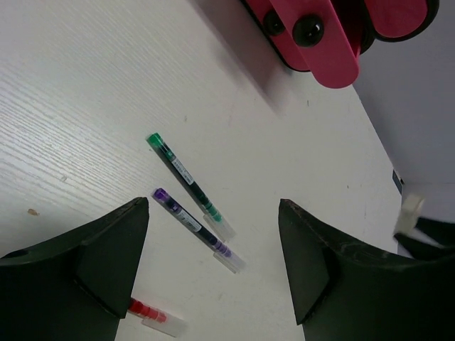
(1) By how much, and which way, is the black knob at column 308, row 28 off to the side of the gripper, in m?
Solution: Right: 0.087 m.
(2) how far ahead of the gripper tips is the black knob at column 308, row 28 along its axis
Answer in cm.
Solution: 19.4 cm.
